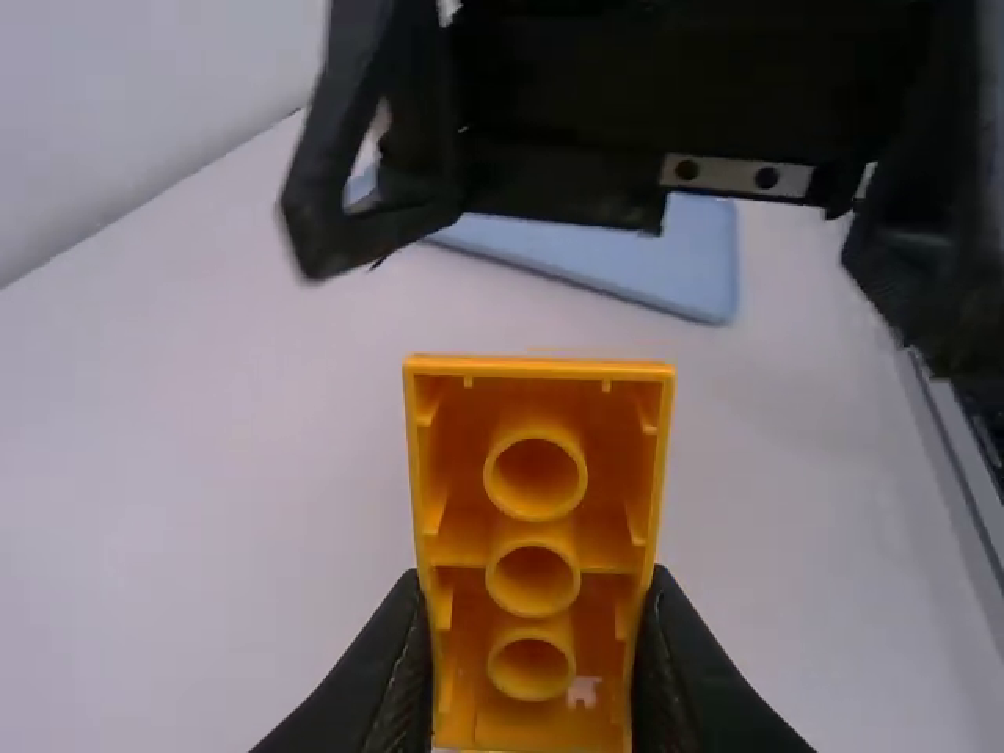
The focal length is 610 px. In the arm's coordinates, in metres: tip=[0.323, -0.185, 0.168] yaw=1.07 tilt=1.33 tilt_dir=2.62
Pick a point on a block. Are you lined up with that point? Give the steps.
Block: pixel (537, 540)
Where the gripper would land, going straight down: (518, 604)
Offset right in the image ≈ 0.000 m
Offset up in the image ≈ -0.002 m
Image right, in the arm's axes = (cos(yaw), sin(yaw)) = (cos(1.07), sin(1.07)) = (0.480, 0.877)
Image up, in the arm's axes = (-sin(yaw), cos(yaw)) = (-0.877, 0.480)
Move = offset right × image right + offset up × image up = 0.000 × (0.480, 0.877) + (-0.002) × (-0.877, 0.480) = (0.002, -0.001) m
Target = tip + move = (0.323, -0.185) + (0.002, -0.001) = (0.325, -0.186) m
Distance to move = √(0.002² + (-0.001)²) = 0.002 m
Lined up (within 0.02 m)? 0.002 < 0.02, so yes
